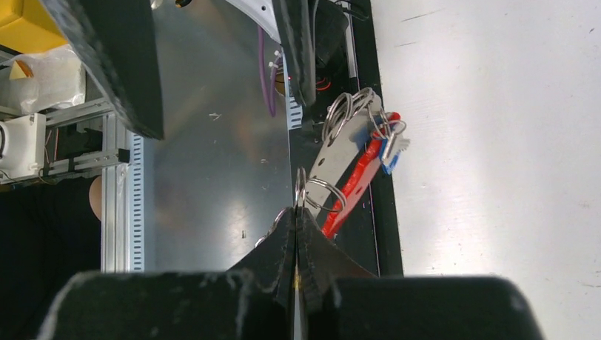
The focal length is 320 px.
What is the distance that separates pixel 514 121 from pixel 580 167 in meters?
0.10

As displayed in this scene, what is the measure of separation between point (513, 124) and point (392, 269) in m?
0.26

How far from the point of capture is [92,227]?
789mm

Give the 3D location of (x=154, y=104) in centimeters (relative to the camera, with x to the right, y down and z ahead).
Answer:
(-4.5, -2.0, 9.7)

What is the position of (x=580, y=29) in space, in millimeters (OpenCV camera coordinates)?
(369, -185, 420)

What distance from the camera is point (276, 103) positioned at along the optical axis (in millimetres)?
571

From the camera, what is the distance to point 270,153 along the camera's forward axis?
561 mm

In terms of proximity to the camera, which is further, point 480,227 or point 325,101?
point 325,101

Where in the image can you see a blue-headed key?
(390, 162)

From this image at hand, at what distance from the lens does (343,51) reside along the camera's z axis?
538 mm

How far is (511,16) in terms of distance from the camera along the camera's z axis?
45.1 centimetres

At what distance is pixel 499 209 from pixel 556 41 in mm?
237

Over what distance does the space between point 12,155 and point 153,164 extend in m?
0.36

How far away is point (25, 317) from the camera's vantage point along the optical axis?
0.73m

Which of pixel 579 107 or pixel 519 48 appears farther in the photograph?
pixel 519 48

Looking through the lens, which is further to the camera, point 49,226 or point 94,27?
point 49,226

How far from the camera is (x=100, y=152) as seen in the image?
693mm

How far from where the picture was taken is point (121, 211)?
67.8 centimetres
